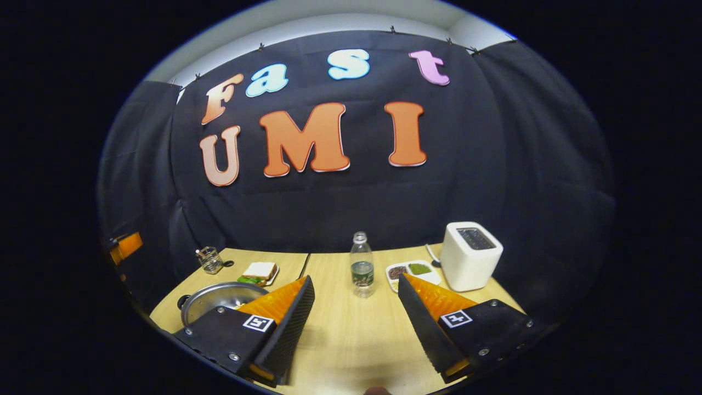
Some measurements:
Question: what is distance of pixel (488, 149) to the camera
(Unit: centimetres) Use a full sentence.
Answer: By my estimate, pixel (488, 149) is 60.1 centimeters from the camera.

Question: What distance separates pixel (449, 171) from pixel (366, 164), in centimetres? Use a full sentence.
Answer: distance from pixel (449, 171) to pixel (366, 164) is roughly 36.3 centimeters

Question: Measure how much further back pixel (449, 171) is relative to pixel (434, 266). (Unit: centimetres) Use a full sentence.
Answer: The camera's distance to pixel (449, 171) is greater than its distance to pixel (434, 266) by 13.5 centimeters.

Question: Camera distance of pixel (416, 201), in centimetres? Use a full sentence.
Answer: By my estimate, pixel (416, 201) is 69.1 centimeters from the camera.

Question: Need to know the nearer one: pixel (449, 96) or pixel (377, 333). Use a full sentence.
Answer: Checking pixel (449, 96) against pixel (377, 333), the one with less depth is pixel (377, 333).

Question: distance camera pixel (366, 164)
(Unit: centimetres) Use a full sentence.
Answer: Pixel (366, 164) has a depth from the camera of 65.6 centimeters.

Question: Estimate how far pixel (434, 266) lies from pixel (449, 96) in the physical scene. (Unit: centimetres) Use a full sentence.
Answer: Pixel (449, 96) and pixel (434, 266) sit about 80.6 centimeters from each other.

